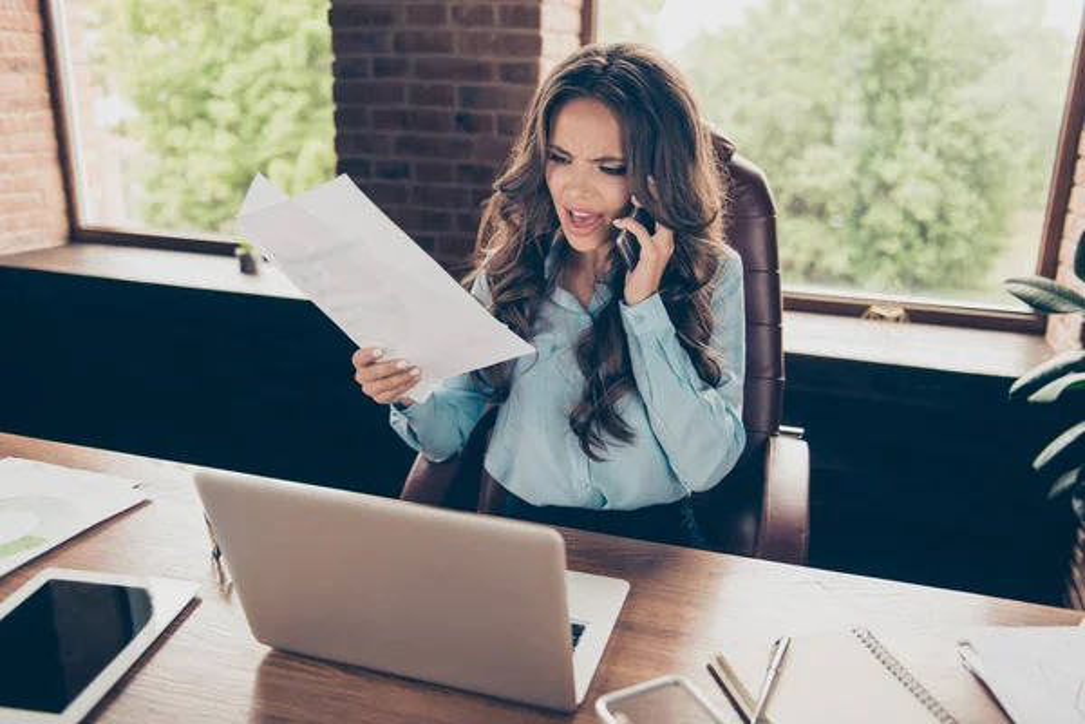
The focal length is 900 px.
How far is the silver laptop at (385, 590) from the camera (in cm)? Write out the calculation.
Opposite edges: (202, 511), (626, 602)
True size ≈ 39.4 cm
Apparent size = sqrt((626 - 202)^2 + (602 - 511)^2) = 434 px
Distance from the camera = focal length * true size / apparent size = 900 * 39.4 / 434 = 81.7 cm
